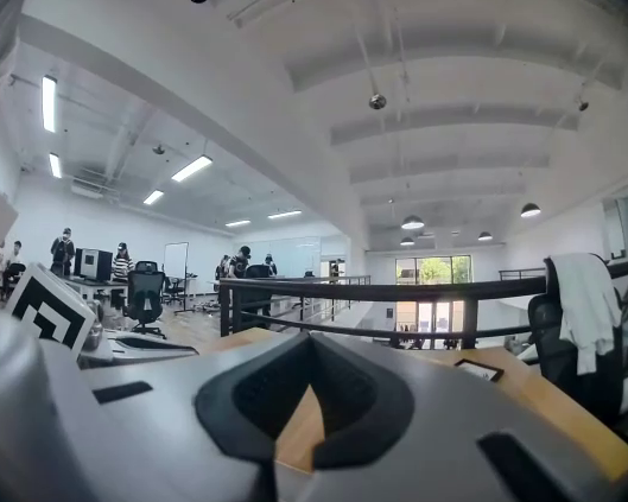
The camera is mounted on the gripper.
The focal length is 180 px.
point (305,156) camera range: 2.39 metres.
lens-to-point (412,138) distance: 2.96 metres.
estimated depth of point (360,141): 3.24 metres.
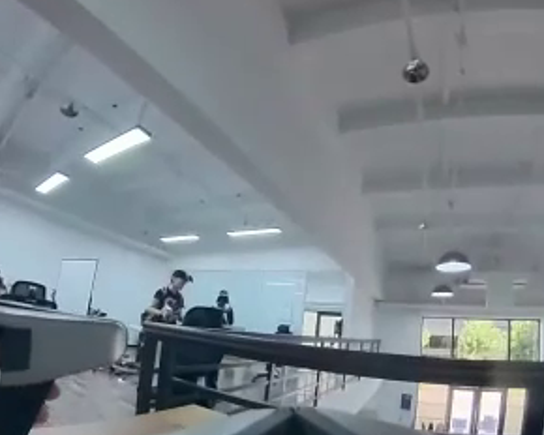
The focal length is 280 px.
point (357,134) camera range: 3.77 metres.
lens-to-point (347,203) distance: 4.08 metres.
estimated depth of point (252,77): 2.06 metres.
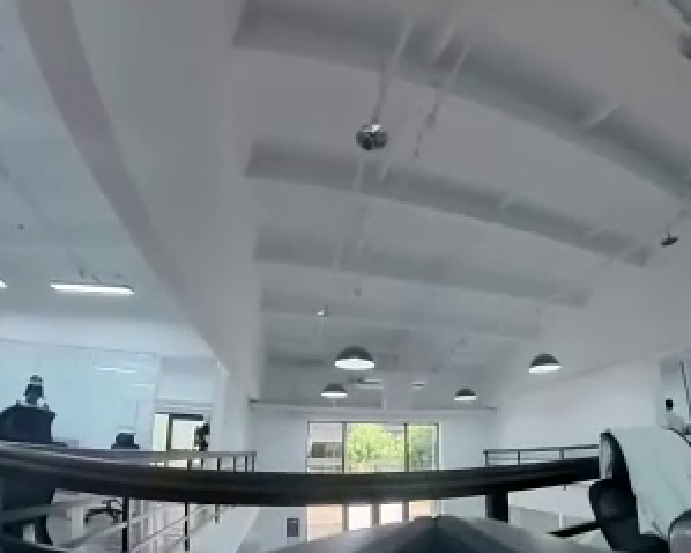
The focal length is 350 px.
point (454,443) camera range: 5.19 metres.
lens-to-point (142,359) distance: 4.96 metres.
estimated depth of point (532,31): 2.04 metres.
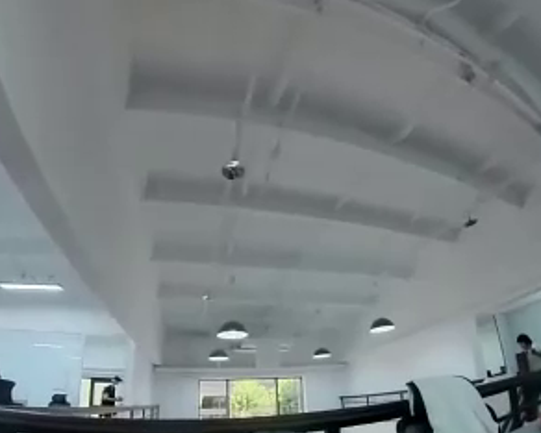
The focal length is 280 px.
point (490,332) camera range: 4.41 metres.
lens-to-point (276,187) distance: 3.90 metres.
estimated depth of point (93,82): 1.79 metres.
